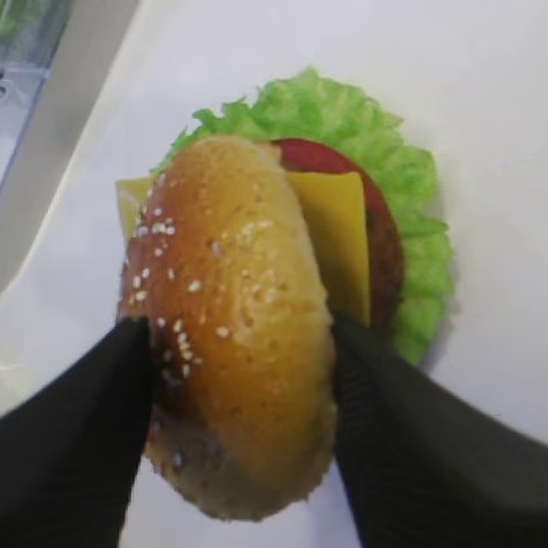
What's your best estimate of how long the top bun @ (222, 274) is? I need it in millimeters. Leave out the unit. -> 80
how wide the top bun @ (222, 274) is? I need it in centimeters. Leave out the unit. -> 3.7
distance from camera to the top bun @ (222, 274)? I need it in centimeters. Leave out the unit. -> 10.6
